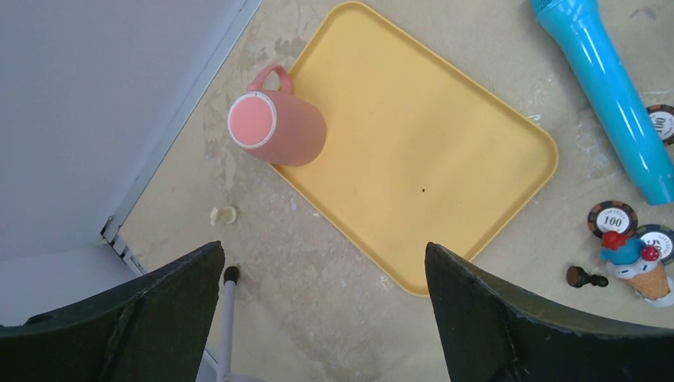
Depth reading at the blue microphone, in cm? Answer in JSON. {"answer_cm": 30.1}
Please work out how wide the yellow tray is. Measure in cm. Answer in JSON. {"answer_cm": 31.1}
I'd like the distance from the camera to the yellow tray. Measure in cm. Answer in JSON. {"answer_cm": 37.5}
